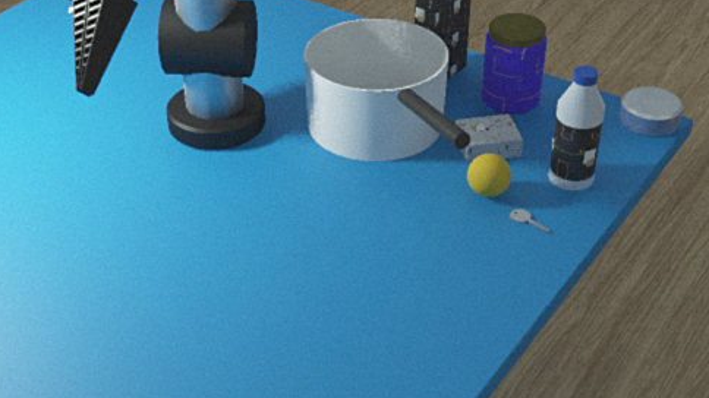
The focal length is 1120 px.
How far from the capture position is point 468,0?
1665 millimetres

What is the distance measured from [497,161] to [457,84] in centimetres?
28.7

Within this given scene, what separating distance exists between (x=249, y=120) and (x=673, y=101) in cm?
60.0

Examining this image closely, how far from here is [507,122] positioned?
156.4 cm

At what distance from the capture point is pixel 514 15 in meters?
1.611

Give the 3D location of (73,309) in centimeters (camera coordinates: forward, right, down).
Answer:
(130.3, -33.0, 13.0)

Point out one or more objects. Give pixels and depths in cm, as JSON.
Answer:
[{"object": "pot", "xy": [377, 111], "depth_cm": 148.9}, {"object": "bottle", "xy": [577, 132], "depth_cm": 143.1}, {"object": "jar", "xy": [513, 63], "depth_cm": 157.5}, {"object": "box", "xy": [491, 136], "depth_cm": 153.6}]

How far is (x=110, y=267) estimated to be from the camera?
4.472 ft

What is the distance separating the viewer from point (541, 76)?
5.289ft

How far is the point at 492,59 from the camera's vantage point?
159.0cm

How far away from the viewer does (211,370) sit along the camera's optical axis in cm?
122.4

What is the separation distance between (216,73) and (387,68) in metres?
0.284

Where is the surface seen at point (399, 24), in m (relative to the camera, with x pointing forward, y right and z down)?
(1.621, 0.065, -0.254)

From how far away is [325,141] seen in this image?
155.6 cm

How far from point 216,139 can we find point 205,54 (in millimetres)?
127
